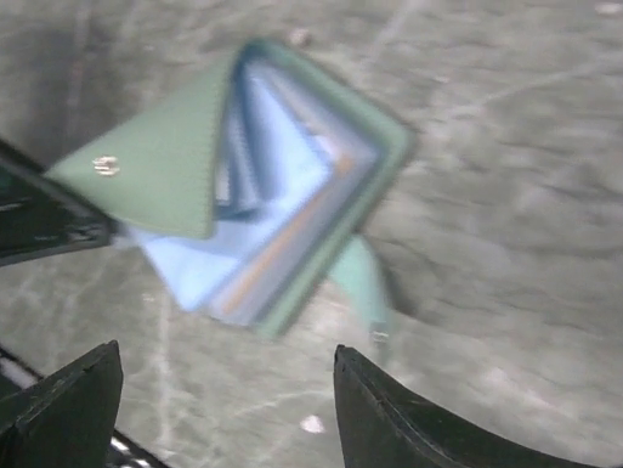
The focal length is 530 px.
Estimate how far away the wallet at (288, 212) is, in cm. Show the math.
Actual size: about 11.8 cm
Edges: (170, 95), (387, 310)
Apparent size = sqrt((387 - 170)^2 + (310 - 95)^2) = 305 px
Distance from the camera = focal length * actual size / apparent size = 530 * 11.8 / 305 = 20.5 cm
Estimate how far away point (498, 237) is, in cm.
18.0
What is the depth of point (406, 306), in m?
0.20
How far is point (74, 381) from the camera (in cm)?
11.2
